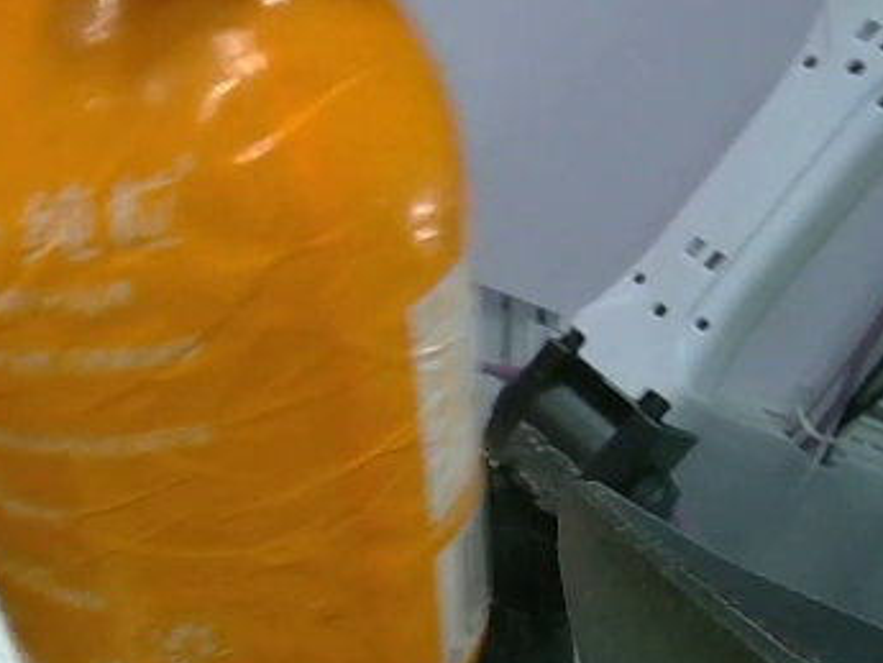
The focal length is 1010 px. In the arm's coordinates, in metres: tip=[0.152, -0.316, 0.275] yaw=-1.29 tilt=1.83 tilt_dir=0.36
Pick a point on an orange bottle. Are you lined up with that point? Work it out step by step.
Orange bottle: pixel (167, 218)
Spot straight below the gripper: (257, 505)
Error right in the picture: about -0.023 m
Error up in the picture: about -0.039 m (as if seen from straight overhead; perspective puts the point's pixel above the landing spot)
Picture right, in the arm's axes = (cos(yaw), sin(yaw)) = (cos(-1.29), sin(-1.29)) = (0.277, -0.961)
Picture up, in the arm's axes = (-sin(yaw), cos(yaw)) = (0.961, 0.277)
Move = error right * picture right + error up * picture up = -0.023 * (0.277, -0.961) + (-0.039) * (0.961, 0.277) = (-0.044, 0.011) m
Goal = tip + move = (0.152, -0.316) + (-0.044, 0.011) = (0.108, -0.305) m
Distance to move = sqrt((-0.044)^2 + 0.011^2) = 0.045 m
Lined up (within 0.02 m)? 0.045 >= 0.02, so no
